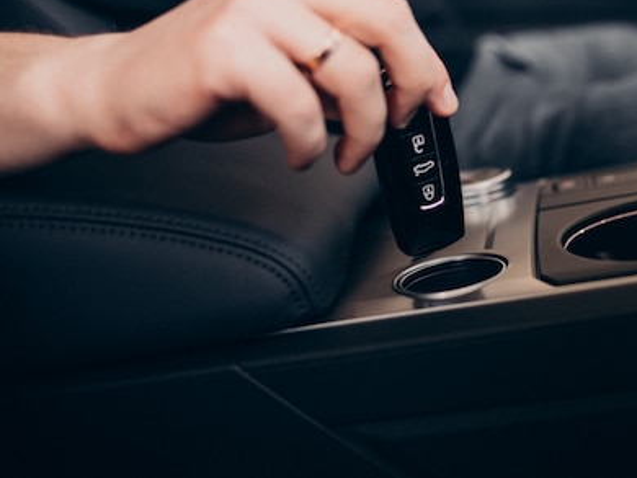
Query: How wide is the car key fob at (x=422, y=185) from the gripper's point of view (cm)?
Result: About 3.4 cm
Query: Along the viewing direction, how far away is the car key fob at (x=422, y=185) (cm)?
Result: About 60.9 cm
